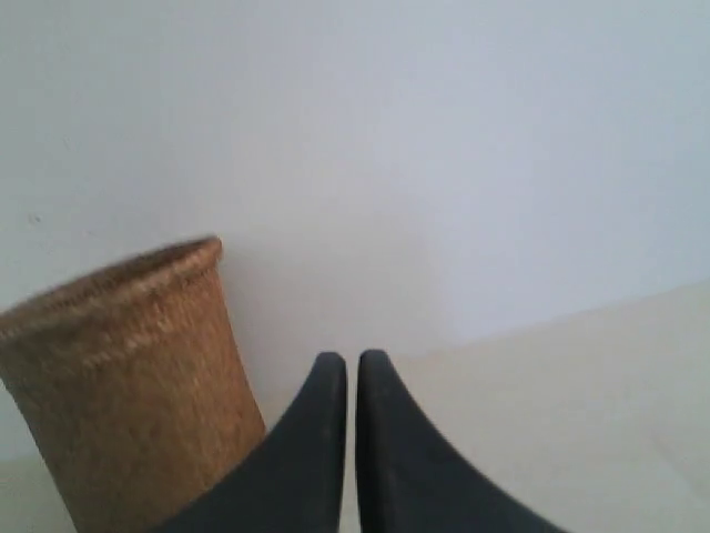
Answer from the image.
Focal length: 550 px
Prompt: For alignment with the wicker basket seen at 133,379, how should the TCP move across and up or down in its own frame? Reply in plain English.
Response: Go 7.4 inches to the left and 8.3 inches down.

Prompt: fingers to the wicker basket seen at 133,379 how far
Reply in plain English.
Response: 16.6 inches.

